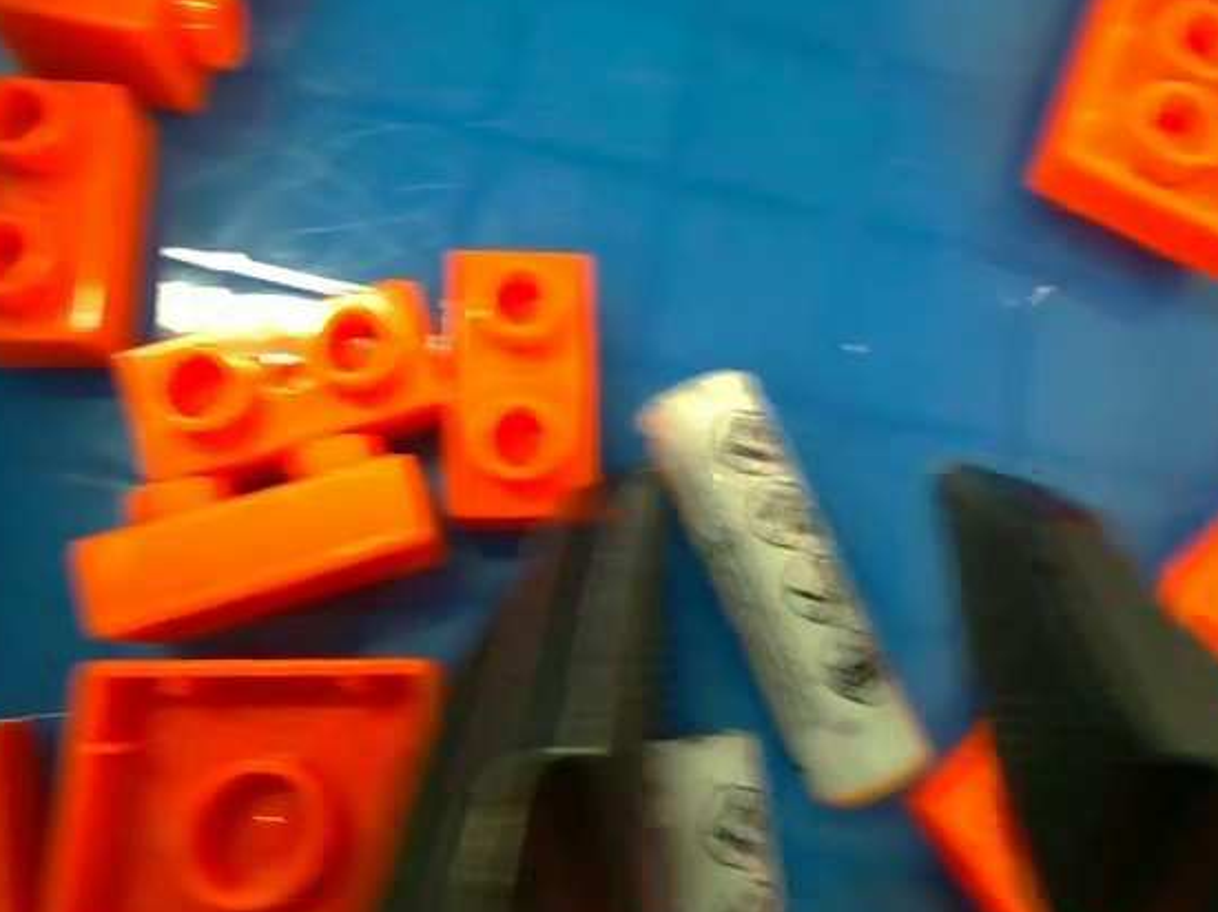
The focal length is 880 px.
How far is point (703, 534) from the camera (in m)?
0.107
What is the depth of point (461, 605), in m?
0.103
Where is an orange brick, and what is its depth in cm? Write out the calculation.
Pixel: (65, 151)
Edges: (62, 85), (62, 364)
Apparent size = 364 - 85 = 279 px
Physical size ~ 3.2 cm
Distance = focal length * physical size / apparent size = 880 * 3.2 / 279 = 10.1 cm
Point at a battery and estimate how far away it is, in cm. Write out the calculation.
Pixel: (851, 731)
Edges: (688, 381), (882, 796)
Apparent size = sqrt((882 - 688)**2 + (796 - 381)**2) = 458 px
Physical size ~ 5.4 cm
Distance = focal length * physical size / apparent size = 880 * 5.4 / 458 = 10.4 cm
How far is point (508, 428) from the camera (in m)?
0.103
